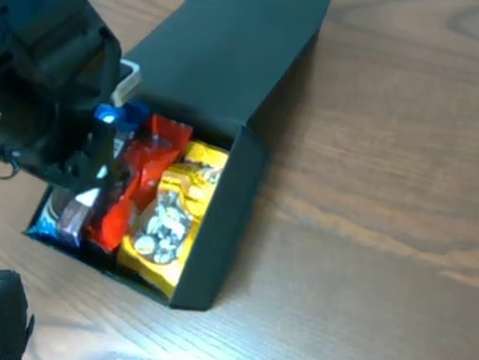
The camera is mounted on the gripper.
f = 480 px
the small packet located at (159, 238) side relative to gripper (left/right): left
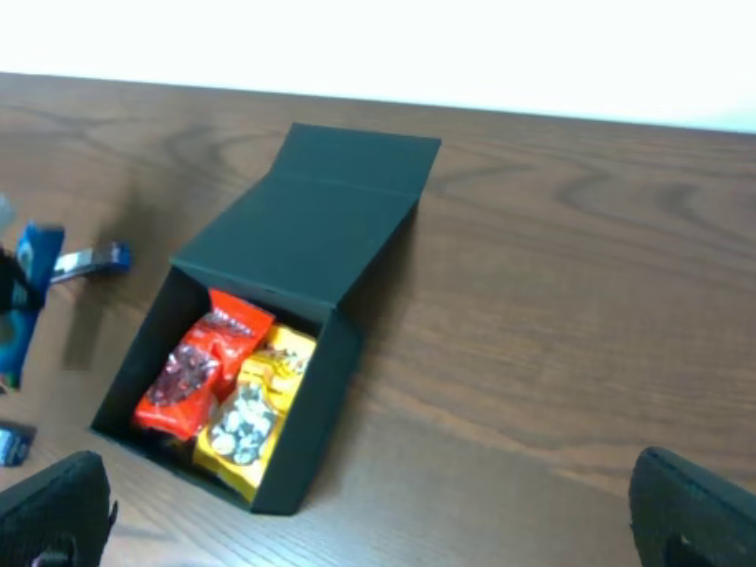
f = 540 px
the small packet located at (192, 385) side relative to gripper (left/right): left
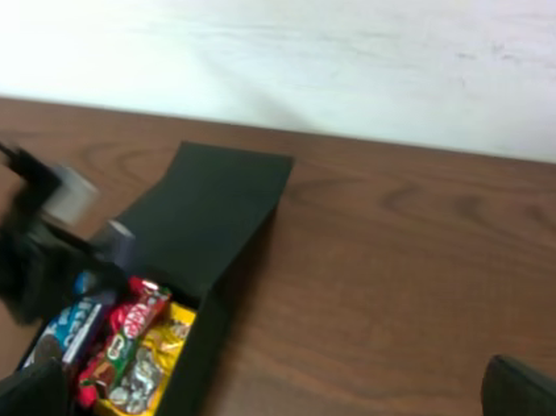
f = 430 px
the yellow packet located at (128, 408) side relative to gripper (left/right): left
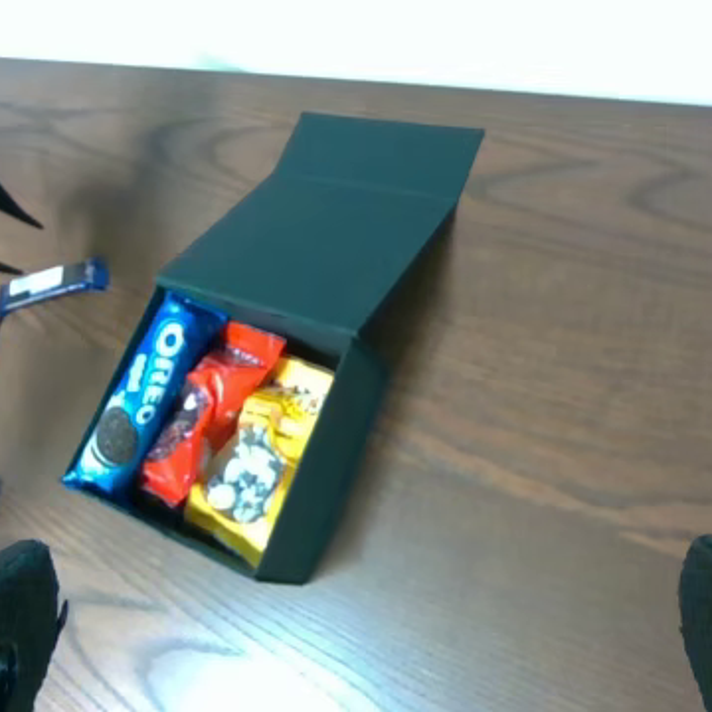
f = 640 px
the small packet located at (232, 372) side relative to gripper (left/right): left
